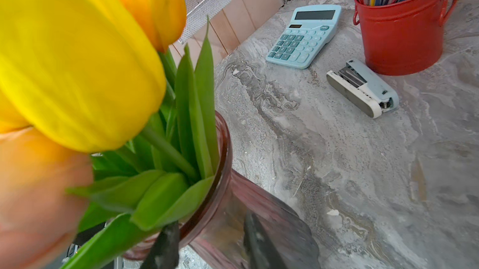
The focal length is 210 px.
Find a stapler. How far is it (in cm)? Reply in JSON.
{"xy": [355, 81], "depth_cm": 33.1}
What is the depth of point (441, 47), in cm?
29.8
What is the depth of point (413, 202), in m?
0.226
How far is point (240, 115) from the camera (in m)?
0.462
